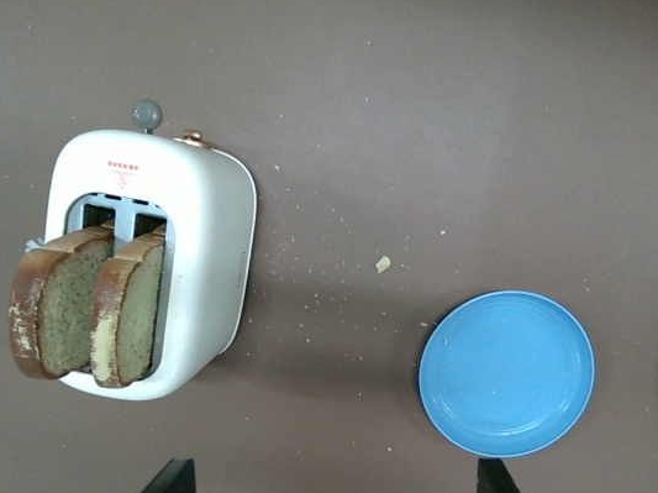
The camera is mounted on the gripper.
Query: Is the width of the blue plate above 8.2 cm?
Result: Yes.
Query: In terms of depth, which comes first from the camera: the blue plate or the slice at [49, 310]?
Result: The slice.
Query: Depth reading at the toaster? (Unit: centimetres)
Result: 36.6 cm.
